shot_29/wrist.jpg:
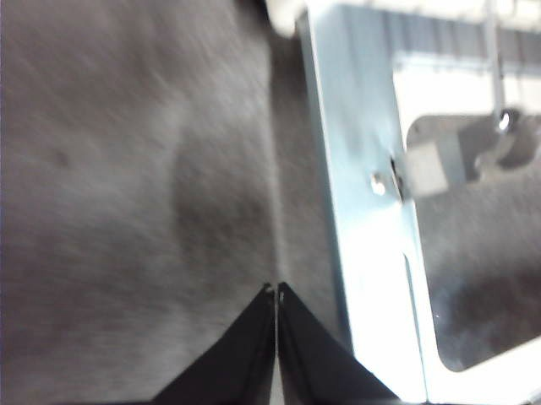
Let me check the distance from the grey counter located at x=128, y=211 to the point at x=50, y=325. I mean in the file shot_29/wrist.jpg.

Roughly 40 mm.

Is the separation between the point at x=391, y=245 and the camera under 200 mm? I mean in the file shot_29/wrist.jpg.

Yes

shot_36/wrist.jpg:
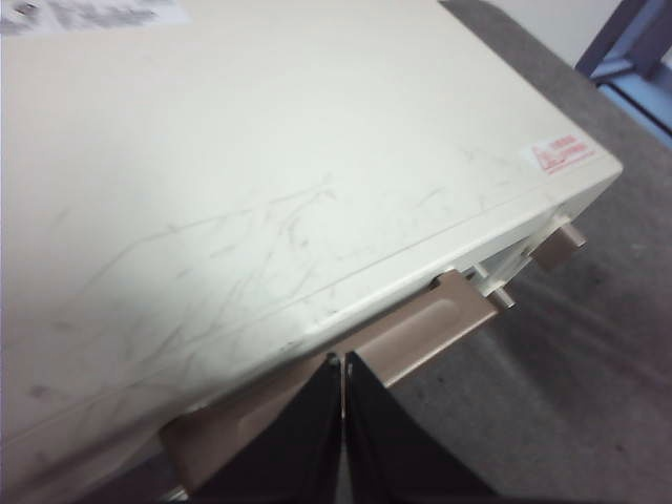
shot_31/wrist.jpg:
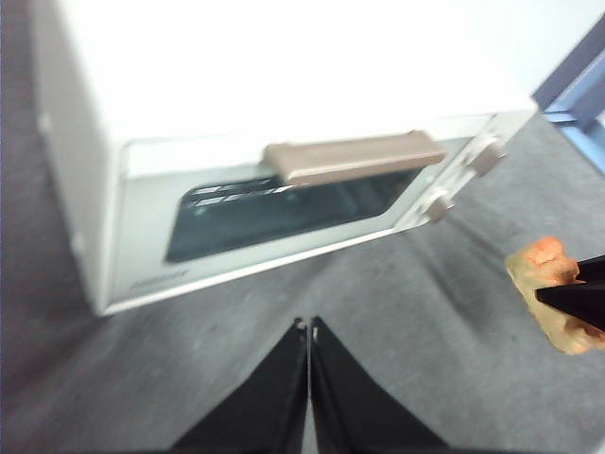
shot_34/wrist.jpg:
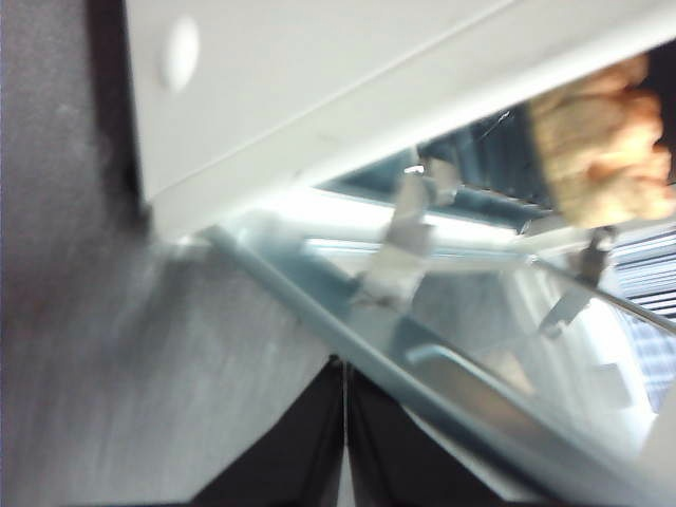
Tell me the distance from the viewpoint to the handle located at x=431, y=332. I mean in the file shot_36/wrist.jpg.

The depth is 185 mm.

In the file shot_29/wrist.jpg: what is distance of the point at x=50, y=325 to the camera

114 mm.

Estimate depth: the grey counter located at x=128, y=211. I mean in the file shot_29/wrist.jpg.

It's roughly 127 mm from the lens.

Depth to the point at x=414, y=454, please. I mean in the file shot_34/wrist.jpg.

Somewhere near 76 mm.

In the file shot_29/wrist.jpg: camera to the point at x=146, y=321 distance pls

It's roughly 126 mm from the lens.

